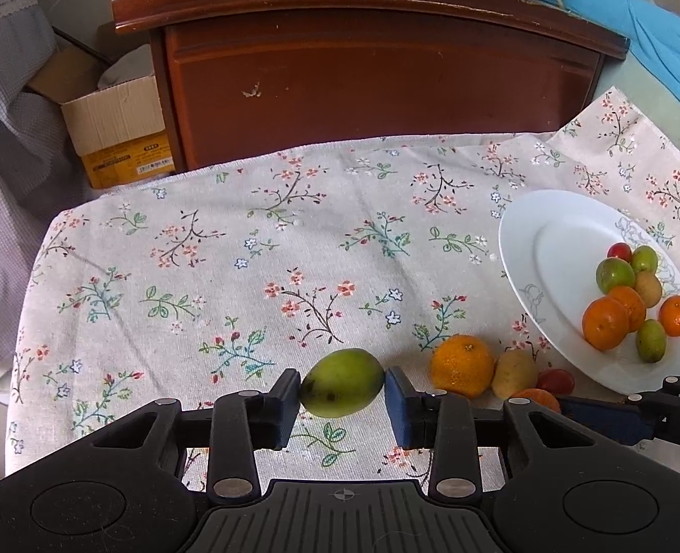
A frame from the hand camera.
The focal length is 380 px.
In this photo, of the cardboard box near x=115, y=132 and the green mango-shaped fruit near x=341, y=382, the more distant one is the cardboard box.
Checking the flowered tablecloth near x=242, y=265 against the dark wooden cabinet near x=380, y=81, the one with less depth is the flowered tablecloth.
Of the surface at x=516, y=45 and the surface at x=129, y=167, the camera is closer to the surface at x=516, y=45.
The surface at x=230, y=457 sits 0.070 m from the camera.
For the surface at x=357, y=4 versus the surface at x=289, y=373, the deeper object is the surface at x=357, y=4.
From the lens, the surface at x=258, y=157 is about 0.313 m away.
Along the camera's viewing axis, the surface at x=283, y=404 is 0.114 m out.
